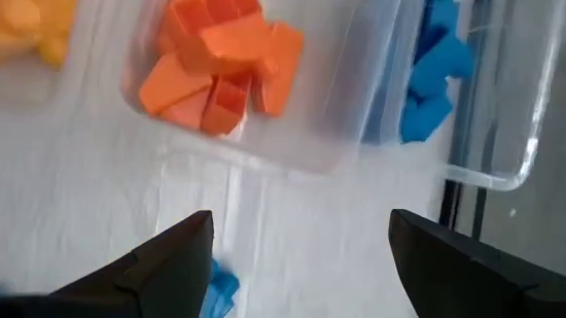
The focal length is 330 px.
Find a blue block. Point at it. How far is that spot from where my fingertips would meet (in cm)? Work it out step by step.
Where the fingertips would meet: at (301, 229), depth ~ 10.9 cm
Blue block: at (425, 115), depth ~ 38.7 cm
Forward = object depth - fingertip depth = 38.7 - 10.9 = 27.8 cm
Right of the fingertips ~ 17.2 cm
Down from the fingertips ~ -8.5 cm
Straight-line distance = sqrt(forward**2 + right**2 + down**2) = sqrt(27.8**2 + 17.2**2 + (-8.5)**2) = 33.8 cm
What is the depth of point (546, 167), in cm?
61.3
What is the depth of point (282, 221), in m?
0.414
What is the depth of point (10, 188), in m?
0.306
